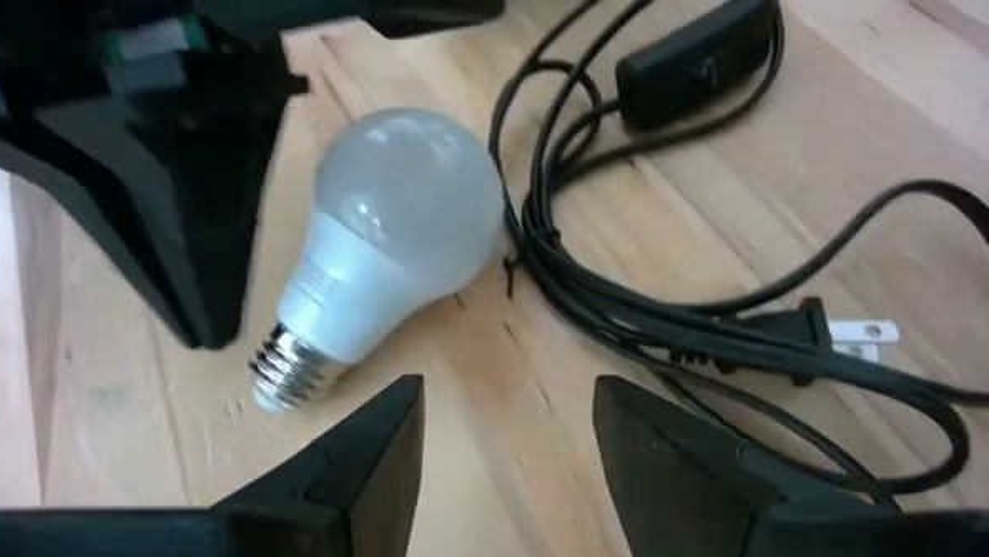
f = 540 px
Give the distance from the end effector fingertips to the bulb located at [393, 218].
~0.056 m.
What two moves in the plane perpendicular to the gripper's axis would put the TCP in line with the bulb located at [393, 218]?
0.028 m left, then 0.029 m up.
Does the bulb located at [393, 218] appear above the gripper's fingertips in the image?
Yes.
